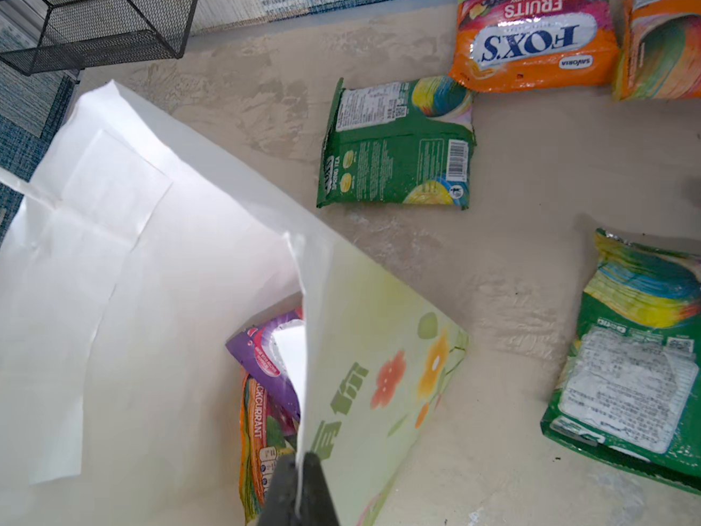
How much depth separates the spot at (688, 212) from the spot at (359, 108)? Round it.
7 centimeters
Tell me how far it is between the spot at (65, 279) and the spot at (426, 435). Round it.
28 centimeters
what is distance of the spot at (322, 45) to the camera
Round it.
46 centimeters
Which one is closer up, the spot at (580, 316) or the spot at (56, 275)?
the spot at (56, 275)
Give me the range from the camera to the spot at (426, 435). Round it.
31 centimeters
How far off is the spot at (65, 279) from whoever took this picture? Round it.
15 centimeters
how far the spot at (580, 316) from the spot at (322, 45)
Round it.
40 centimeters
